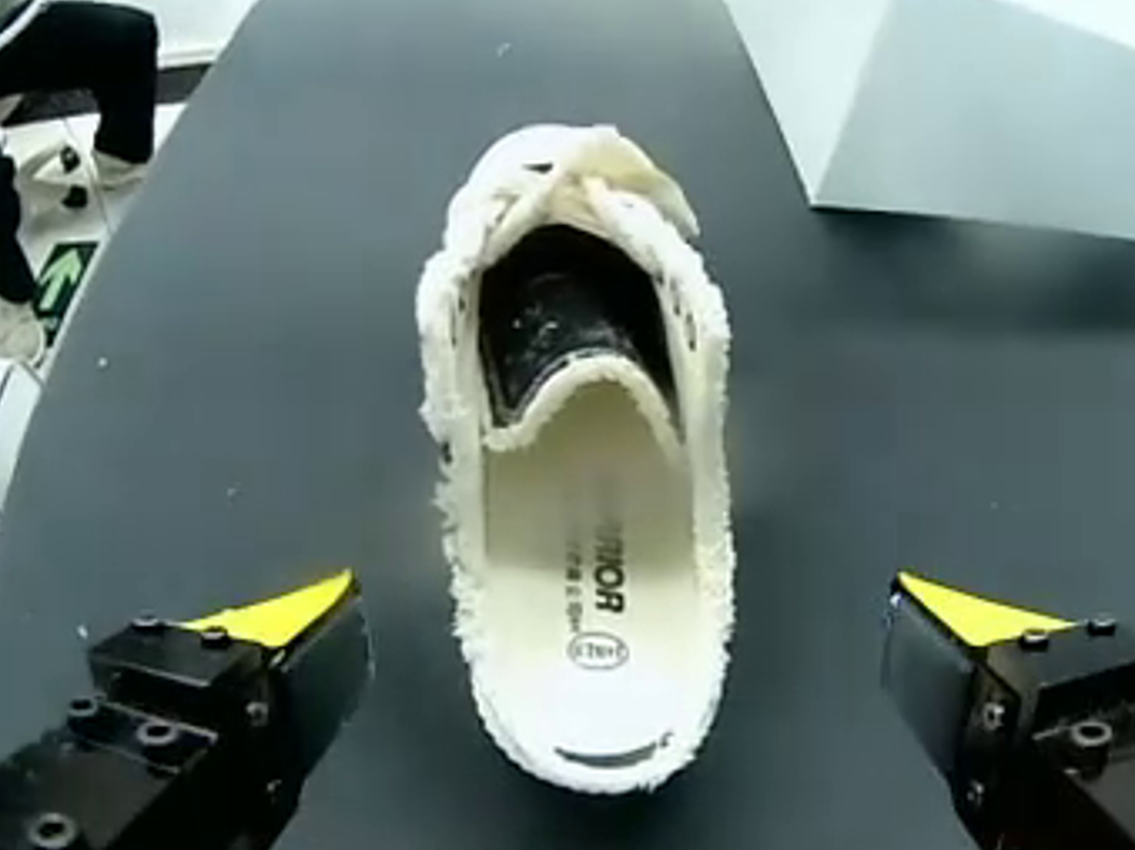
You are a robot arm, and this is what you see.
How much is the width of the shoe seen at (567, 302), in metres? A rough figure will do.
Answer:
0.07 metres
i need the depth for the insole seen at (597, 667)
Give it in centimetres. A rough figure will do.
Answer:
19 centimetres
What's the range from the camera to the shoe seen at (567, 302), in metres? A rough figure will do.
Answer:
0.22 metres
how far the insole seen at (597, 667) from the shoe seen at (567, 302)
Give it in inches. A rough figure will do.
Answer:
4 inches
